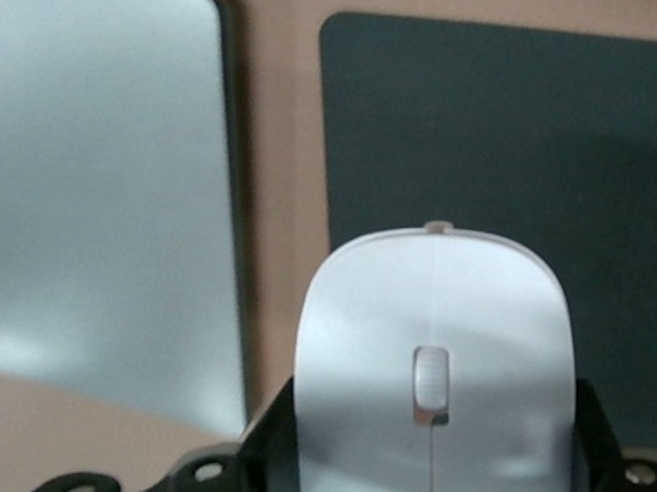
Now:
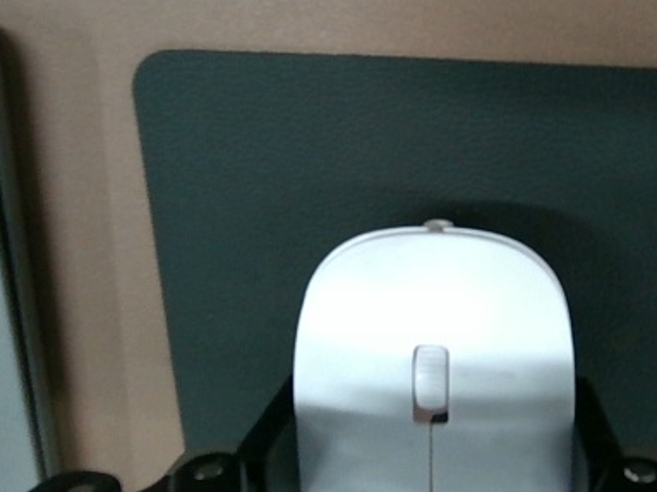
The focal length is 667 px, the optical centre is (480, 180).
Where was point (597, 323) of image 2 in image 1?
[624, 216]
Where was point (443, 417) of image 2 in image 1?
moved
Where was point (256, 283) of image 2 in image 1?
[390, 174]
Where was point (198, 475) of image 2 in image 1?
on the gripper
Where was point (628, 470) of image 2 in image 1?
on the gripper
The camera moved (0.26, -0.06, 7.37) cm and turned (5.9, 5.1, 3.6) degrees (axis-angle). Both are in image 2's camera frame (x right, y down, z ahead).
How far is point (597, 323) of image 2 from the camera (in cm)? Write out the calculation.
Match in image 1: (624, 216)
Lens distortion: small
Without the rotation = (624, 216) rotated by (-5.9, -5.1, -3.6) degrees = (568, 277)
Disparity in y = 277 - 323 = -46 px
Pixels from centre = 277 - 180 = 97 px
Depth = (focal length * move down - pixels from centre * move ahead) / disparity = (667 * (-0.06) - 97 * 7.37) / (-46) = (-40.02 - 714.89) / (-46) = -754.91 / (-46) = 16.4 cm
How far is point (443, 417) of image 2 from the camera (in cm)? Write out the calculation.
Match in image 1: it moved, so can't triangulate
Estimated depth ~ 12.7 cm
